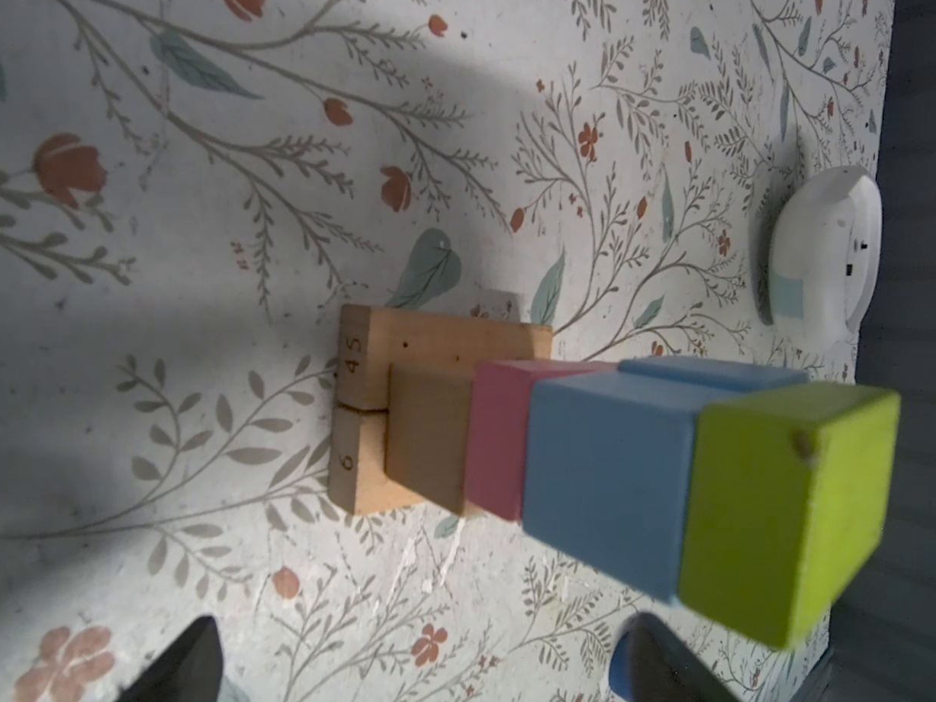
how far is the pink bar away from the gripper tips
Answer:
1.9 inches.
